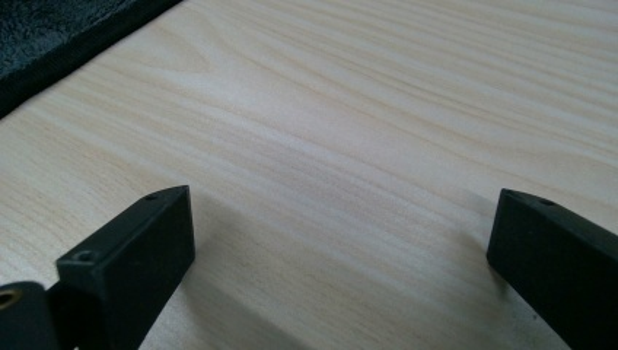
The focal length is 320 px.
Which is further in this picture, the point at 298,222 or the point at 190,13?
the point at 190,13

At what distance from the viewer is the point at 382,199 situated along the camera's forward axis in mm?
105

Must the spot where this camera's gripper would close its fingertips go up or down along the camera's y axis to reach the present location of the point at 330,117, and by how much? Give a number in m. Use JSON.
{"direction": "up", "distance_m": 0.031}

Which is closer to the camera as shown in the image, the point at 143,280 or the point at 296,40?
the point at 143,280

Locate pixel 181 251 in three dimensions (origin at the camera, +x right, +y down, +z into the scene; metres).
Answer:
(-0.030, 0.018, 0.076)

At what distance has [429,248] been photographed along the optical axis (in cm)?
9.8

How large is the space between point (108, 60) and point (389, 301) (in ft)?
0.478

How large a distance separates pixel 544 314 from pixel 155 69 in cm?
15.3

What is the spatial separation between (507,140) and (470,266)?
5.2cm

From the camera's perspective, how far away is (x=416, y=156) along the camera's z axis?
4.45 inches

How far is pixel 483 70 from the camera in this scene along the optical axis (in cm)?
13.3

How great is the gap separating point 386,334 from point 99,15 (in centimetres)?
17.1

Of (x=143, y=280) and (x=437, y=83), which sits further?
(x=437, y=83)

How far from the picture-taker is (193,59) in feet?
0.444

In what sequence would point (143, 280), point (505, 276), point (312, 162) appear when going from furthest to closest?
point (312, 162) → point (505, 276) → point (143, 280)

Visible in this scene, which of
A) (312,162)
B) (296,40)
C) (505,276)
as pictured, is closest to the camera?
(505,276)

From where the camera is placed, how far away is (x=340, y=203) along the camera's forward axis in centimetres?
10.5

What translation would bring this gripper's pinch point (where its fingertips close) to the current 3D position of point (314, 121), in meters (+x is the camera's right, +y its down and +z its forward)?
(-0.007, -0.029, 0.008)

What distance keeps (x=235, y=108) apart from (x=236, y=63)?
25 millimetres

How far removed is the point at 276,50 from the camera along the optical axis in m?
0.138

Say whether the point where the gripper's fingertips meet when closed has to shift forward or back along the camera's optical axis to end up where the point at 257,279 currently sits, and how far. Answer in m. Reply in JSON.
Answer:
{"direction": "back", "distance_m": 0.019}

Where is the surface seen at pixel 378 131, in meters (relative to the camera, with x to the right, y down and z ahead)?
(0.026, -0.016, 0.118)

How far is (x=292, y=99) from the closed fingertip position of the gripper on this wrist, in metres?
0.043

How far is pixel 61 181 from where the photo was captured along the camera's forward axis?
0.354ft

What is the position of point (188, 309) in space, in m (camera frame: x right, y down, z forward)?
(-0.034, 0.038, 0.089)

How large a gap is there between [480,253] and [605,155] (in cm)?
6.5

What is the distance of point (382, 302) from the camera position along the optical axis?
0.296 feet
